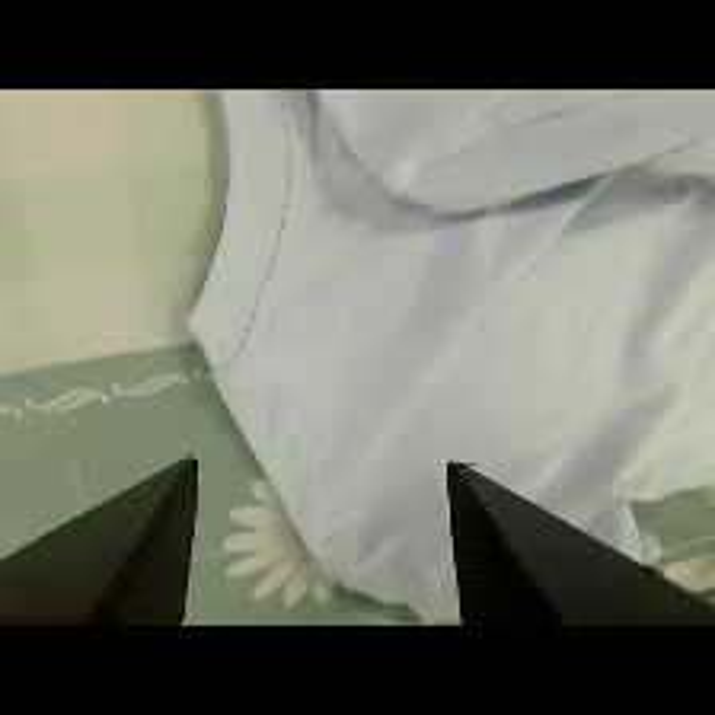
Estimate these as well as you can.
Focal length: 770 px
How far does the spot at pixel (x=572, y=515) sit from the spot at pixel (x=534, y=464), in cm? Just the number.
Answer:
6.5
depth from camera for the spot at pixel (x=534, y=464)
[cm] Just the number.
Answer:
45.1
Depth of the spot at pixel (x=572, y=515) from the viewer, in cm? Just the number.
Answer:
49.0
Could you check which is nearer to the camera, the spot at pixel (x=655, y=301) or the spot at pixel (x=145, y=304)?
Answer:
spot at pixel (x=145, y=304)
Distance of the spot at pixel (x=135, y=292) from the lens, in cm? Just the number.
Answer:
30.2
